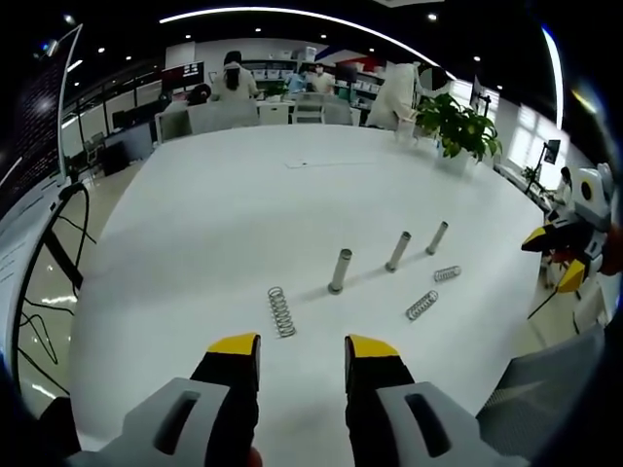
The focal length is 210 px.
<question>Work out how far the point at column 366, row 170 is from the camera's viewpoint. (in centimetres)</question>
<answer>51.4</answer>
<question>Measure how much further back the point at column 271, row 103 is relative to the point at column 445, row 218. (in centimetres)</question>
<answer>203.3</answer>
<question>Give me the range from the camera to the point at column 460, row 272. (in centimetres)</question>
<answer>25.5</answer>
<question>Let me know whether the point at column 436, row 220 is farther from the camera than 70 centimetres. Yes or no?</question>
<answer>no</answer>
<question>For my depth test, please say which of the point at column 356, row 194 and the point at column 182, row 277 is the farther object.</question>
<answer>point at column 356, row 194</answer>
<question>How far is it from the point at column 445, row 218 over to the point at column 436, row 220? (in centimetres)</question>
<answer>3.8</answer>
